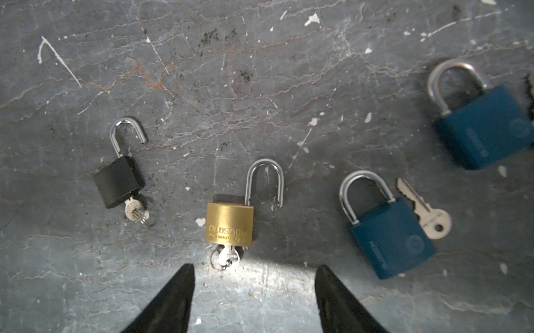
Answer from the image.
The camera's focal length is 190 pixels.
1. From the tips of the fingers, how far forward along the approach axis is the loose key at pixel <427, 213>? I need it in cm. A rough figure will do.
3
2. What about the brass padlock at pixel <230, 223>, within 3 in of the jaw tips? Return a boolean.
True
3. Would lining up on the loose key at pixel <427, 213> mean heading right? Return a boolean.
True
